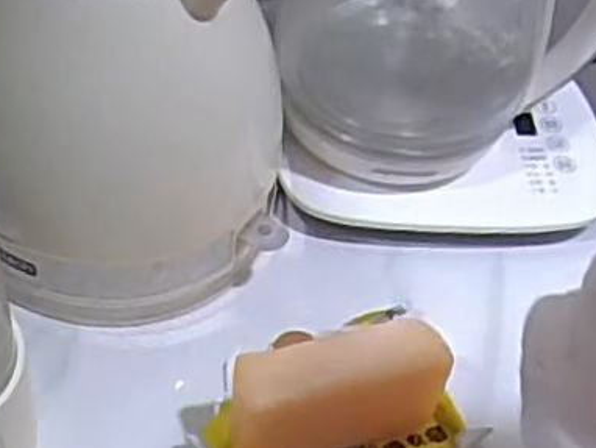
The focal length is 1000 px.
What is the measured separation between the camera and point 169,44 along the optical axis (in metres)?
0.48

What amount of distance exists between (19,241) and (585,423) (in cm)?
31.7

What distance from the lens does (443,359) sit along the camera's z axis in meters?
0.48

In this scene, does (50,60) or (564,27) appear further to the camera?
(564,27)

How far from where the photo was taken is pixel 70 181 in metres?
0.50

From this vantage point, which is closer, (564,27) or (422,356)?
(422,356)

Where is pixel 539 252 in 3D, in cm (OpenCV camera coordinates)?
(14.7, 1.7, 62.8)

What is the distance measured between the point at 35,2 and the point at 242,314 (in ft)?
0.68

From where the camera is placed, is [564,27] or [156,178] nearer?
[156,178]

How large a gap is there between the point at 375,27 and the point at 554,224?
19.2 cm

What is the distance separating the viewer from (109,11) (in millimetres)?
452

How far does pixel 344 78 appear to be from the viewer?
581 mm

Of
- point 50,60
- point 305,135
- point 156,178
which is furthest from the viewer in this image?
point 305,135

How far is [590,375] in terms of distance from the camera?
28.0 centimetres

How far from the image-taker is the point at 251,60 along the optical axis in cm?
52.4

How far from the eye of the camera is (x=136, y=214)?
0.53 m

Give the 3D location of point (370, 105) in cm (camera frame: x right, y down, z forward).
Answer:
(4.1, -6.7, 57.6)

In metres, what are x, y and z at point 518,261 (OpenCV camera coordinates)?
(0.134, 0.023, 0.628)

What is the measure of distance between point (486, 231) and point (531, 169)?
5.6 cm

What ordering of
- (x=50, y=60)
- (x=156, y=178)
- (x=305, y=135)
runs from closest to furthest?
(x=50, y=60) → (x=156, y=178) → (x=305, y=135)

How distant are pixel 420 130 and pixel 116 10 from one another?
0.20 m

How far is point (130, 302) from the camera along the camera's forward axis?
0.53m

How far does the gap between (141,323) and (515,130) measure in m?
0.27
